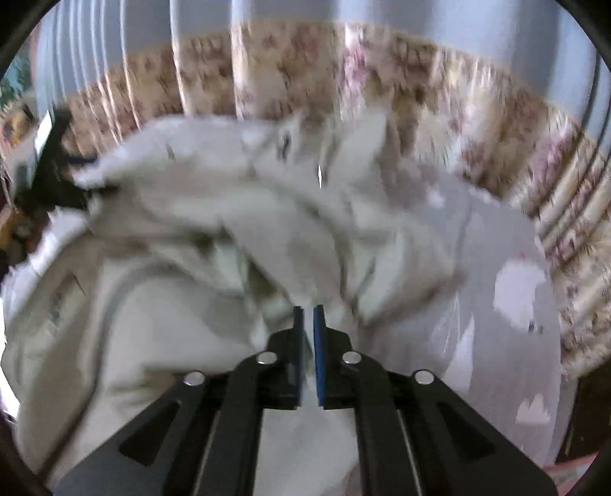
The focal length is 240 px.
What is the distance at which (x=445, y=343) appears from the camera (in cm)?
17.7

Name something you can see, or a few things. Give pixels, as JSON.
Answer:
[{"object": "jacket", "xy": [172, 305]}]

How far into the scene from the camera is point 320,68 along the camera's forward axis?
425mm

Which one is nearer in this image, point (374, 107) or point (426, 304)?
point (426, 304)

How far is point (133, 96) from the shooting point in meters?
0.447

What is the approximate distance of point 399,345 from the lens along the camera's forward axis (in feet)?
0.589

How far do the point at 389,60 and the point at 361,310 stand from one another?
17.23 inches

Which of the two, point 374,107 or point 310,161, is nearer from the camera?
point 310,161

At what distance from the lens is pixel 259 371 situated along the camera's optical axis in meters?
0.070

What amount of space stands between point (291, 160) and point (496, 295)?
29.7 centimetres

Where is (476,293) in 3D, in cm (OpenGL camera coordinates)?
(19.1, -4.8, -20.9)

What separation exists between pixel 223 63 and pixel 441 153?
1.916 feet

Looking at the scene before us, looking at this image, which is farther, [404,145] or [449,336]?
[404,145]

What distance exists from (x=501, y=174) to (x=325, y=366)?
1.940 feet

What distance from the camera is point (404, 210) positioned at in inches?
11.38

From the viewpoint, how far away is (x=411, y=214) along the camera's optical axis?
11.14 inches

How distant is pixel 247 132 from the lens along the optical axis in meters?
0.428

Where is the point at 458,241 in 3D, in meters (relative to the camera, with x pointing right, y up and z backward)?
(0.195, 0.012, -0.256)
